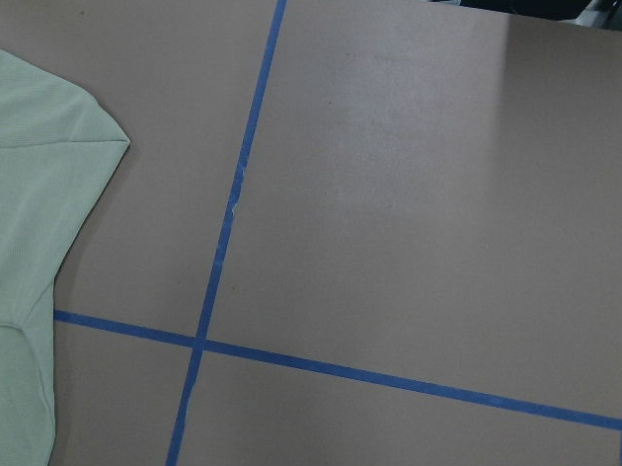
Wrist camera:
sensor-to-point at column 202, row 46 distance (centimetres):
49
sensor-to-point at column 376, row 298 distance (centimetres):
44
sensor-to-point at column 526, row 354 distance (centimetres):
43
